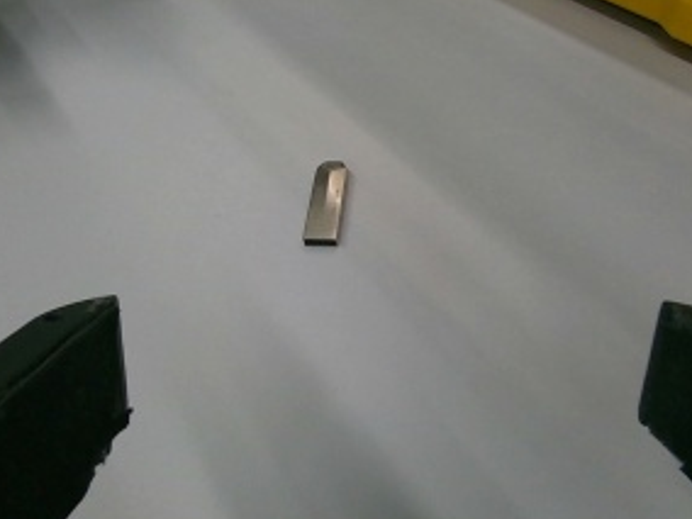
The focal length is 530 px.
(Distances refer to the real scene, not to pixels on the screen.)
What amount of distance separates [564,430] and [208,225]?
13.9cm

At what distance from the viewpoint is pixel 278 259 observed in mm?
188

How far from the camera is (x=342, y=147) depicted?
219 mm

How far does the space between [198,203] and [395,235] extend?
80 mm

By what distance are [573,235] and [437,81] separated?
0.315ft

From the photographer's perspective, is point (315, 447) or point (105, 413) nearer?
point (105, 413)

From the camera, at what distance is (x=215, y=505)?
142 mm

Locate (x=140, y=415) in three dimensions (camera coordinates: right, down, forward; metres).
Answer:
(-0.063, 0.048, 0.159)

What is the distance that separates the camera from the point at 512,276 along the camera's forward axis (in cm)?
17.5

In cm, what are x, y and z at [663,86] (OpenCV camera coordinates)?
(12.9, -7.0, 22.0)

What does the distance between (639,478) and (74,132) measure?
0.844 feet

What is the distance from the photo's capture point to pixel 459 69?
0.239m

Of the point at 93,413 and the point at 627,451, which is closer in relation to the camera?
the point at 93,413

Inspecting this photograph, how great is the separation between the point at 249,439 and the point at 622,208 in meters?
0.146

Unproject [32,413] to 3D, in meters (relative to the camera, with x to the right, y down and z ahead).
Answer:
(-0.038, 0.018, 0.061)

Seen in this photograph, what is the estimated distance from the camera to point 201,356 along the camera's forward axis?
16.9cm

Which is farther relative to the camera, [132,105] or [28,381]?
[132,105]

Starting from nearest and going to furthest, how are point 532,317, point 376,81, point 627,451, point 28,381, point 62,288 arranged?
point 28,381 < point 627,451 < point 532,317 < point 62,288 < point 376,81

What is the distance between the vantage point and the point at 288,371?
0.163 m

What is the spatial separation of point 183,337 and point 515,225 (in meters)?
0.119

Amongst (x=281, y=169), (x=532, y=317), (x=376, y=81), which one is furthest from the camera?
(x=376, y=81)

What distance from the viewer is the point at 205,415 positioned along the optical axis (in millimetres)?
157

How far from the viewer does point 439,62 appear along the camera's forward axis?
0.800 ft
